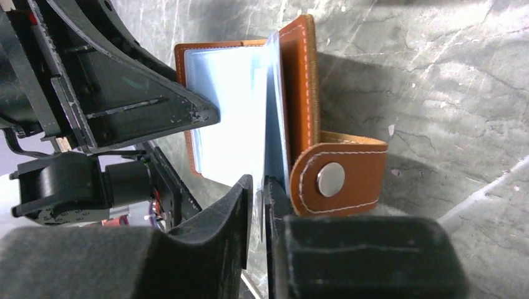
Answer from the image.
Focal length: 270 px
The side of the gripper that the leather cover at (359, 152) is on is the right.
